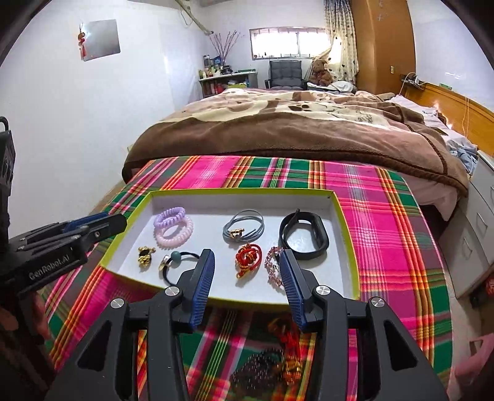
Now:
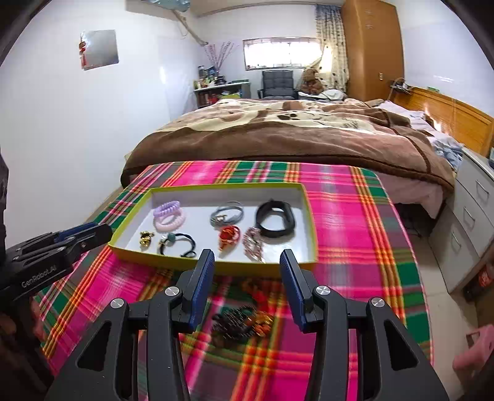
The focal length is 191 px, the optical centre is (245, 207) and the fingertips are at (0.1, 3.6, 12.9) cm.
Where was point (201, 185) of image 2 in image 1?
[210, 189]
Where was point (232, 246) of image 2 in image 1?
[253, 272]
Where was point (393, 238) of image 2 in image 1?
[426, 258]
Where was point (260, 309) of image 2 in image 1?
[288, 353]
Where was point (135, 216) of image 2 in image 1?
[132, 224]
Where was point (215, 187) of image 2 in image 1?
[227, 192]
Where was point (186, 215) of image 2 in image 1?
[193, 226]
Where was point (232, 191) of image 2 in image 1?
[248, 196]
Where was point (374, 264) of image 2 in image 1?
[409, 290]
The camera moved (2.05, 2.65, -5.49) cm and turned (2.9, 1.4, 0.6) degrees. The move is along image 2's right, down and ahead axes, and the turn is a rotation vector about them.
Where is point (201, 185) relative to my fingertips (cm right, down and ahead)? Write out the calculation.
Same point in image 1: (210, 189)
Lens distortion: small
Corrected for the turn = (210, 189) rotated by (-2.9, -1.4, -0.6) degrees = (205, 199)
Disparity in y = 199 - 185 = 14 px
Pixels from centre = 199 - 207 = -8 px
Depth = (focal length · move down - pixels from centre · move ahead) / disparity = (191 · 2.65 - (-8) · (-5.49)) / 14 = (506.15 - 43.92) / 14 = 462.23 / 14 = 33.0 cm
Right of the camera ≈ -7.9 cm
Down from the camera ≈ -3.8 cm
From the fingertips = (right, down, depth) - fingertips = (-7.9, -3.8, 33.0) - (0.1, 3.6, 12.9) = (-8.0, -7.4, 20.1) cm
Between the fingers? no
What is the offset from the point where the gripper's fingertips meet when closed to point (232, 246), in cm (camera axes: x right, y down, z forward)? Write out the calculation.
Same point in image 1: (253, 272)
Lens distortion: small
Corrected for the turn = (253, 272) rotated by (-2.9, -1.4, -0.6) degrees = (249, 283)
Disparity in y = 283 - 246 = 37 px
Pixels from centre = 283 - 207 = 76 px
Depth = (focal length · move down - pixels from centre · move ahead) / disparity = (191 · 2.65 - 76 · (-5.49)) / 37 = (506.15 - (-417.24)) / 37 = 923.39 / 37 = 25.0 cm
Right of the camera ≈ -1.7 cm
Down from the camera ≈ 5.3 cm
From the fingertips = (right, down, depth) - fingertips = (-1.7, 5.3, 25.0) - (0.1, 3.6, 12.9) = (-1.8, 1.7, 12.1) cm
Between the fingers? no
